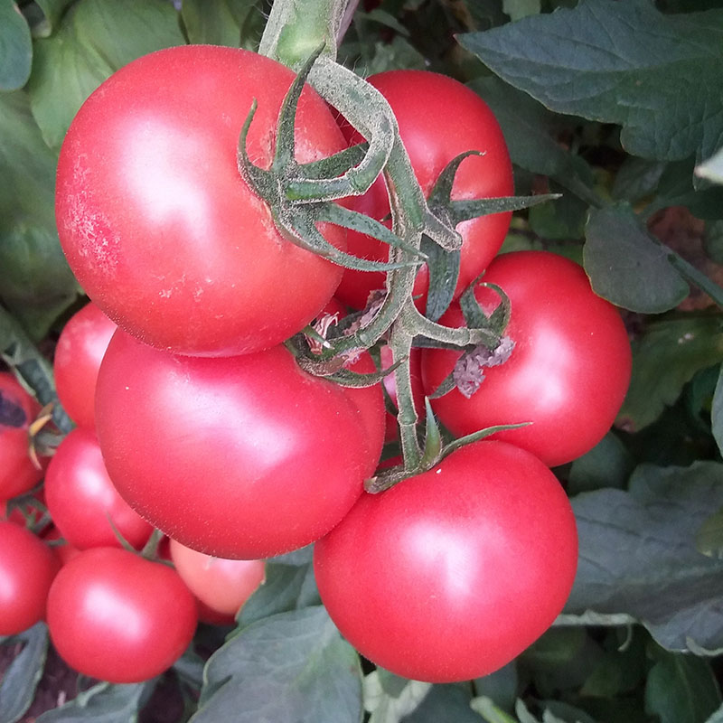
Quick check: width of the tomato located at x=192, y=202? A gripper closing on the tomato located at x=192, y=202 needs an opening of about 7.6 cm.
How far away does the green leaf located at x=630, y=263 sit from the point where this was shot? The z-distance from the camera to the green leaf located at x=630, y=263 is 35.5 cm.
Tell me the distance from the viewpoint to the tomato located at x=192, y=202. The distance from the camera to the tomato located at x=192, y=202 is 24.9 cm.
